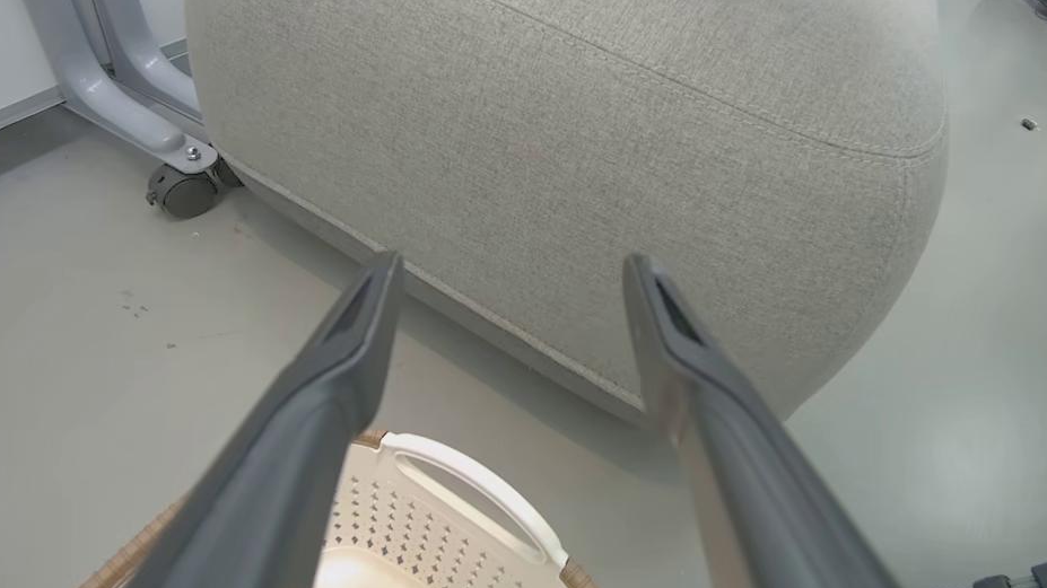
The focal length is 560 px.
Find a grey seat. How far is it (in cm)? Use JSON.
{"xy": [565, 77], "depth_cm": 30.3}
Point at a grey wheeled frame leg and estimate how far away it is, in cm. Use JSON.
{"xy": [61, 24], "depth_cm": 54.2}
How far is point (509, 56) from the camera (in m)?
0.312
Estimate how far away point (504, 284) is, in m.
0.387
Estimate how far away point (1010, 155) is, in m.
0.972
